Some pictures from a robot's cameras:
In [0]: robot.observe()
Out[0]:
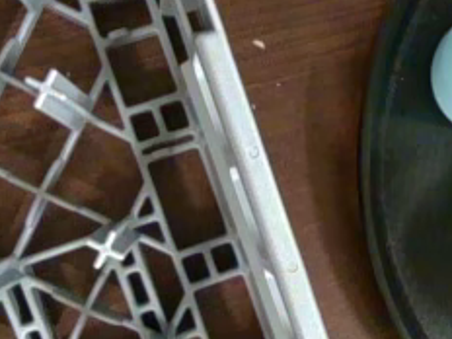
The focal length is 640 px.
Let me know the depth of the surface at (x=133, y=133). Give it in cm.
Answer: around 29.0 cm
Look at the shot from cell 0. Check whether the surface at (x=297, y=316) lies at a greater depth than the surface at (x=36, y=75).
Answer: no
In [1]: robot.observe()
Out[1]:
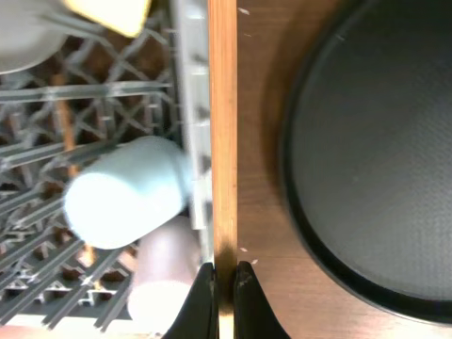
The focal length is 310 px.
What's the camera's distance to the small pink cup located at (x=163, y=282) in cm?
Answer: around 24.3 cm
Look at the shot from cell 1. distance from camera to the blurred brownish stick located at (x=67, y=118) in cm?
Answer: around 30.9 cm
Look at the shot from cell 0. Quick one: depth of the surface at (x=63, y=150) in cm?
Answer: around 28.4 cm
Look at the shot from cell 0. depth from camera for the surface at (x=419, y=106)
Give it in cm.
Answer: around 30.9 cm
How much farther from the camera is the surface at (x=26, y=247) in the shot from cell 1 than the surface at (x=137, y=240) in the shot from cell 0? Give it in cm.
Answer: 4.6 cm
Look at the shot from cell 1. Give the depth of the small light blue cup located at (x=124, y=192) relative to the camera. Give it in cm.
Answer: around 19.8 cm
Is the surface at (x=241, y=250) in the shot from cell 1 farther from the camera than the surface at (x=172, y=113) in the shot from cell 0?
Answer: yes
